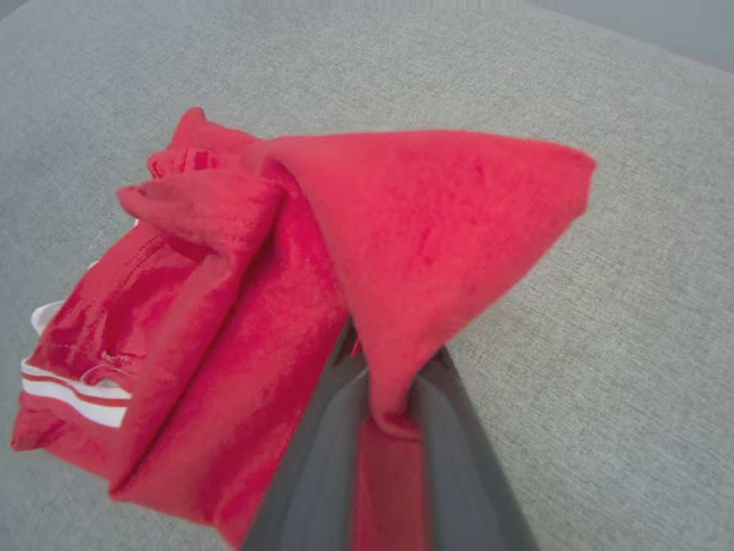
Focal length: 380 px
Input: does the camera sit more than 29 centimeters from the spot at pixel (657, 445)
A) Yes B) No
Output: B
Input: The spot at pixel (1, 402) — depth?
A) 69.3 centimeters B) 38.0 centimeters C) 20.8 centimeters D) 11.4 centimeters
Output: C
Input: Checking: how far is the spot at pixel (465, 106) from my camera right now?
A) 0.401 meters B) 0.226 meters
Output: B
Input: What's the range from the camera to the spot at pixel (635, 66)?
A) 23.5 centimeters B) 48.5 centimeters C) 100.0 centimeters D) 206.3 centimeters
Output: A
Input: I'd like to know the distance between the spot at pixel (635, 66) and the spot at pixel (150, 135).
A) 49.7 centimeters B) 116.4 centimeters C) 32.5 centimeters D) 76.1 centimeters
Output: C
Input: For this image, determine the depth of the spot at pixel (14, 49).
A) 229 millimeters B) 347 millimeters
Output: B
